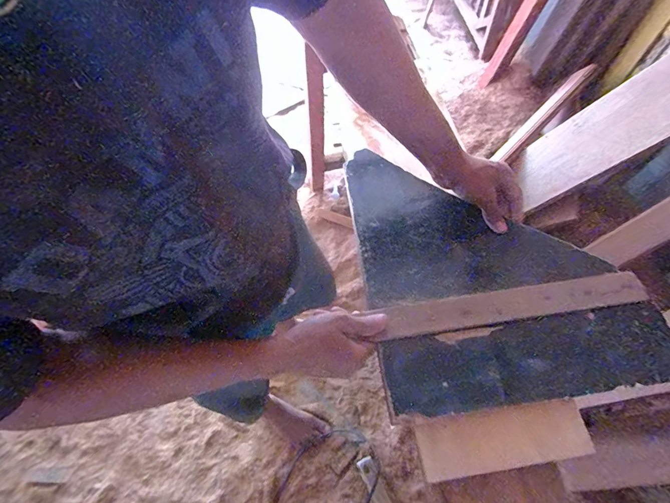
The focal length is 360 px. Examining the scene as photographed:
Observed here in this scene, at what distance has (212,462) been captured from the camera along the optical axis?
1.058m

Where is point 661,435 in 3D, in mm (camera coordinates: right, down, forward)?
(645, 364, 713)

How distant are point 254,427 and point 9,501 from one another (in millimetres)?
715

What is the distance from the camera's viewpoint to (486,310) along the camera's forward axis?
1.522 feet

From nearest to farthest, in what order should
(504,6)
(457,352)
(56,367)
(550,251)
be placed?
(56,367) < (457,352) < (550,251) < (504,6)

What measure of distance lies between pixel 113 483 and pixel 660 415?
1388 millimetres

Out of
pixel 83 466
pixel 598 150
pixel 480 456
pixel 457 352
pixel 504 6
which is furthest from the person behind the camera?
pixel 504 6

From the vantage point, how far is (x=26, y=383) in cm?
28.3

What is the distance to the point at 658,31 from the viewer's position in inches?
40.93

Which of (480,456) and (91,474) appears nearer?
(480,456)

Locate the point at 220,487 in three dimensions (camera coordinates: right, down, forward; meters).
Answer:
(-0.327, 0.671, 1.028)

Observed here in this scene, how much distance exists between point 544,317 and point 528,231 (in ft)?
0.416

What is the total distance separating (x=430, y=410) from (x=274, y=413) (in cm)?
82.2

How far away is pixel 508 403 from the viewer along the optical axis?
414mm

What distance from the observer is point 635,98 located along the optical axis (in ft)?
2.978

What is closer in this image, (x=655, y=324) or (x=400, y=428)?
(x=655, y=324)

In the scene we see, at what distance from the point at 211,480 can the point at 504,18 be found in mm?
2025

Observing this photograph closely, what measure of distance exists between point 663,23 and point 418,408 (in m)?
1.316

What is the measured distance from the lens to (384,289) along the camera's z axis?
0.490m

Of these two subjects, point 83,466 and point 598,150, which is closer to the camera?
point 598,150

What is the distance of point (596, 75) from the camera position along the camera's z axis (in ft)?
3.878

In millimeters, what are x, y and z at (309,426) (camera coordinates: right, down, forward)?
(-77, 529, 1094)

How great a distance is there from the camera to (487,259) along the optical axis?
1.649 feet
